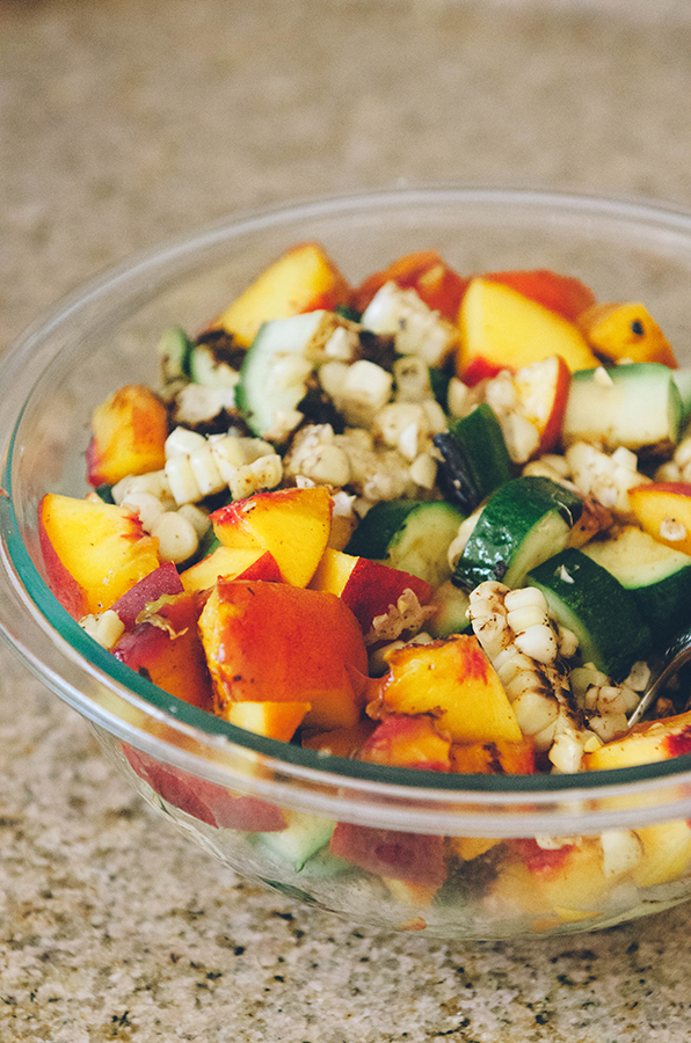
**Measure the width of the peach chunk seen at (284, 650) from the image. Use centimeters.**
3.3 cm

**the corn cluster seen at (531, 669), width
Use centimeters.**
1.6 cm

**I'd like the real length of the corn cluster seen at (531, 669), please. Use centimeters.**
4.2 cm

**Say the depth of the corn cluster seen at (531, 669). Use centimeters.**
27.9 cm

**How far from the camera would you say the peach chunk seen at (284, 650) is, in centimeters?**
25.9 cm

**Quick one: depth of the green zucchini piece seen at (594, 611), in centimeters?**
29.2 cm

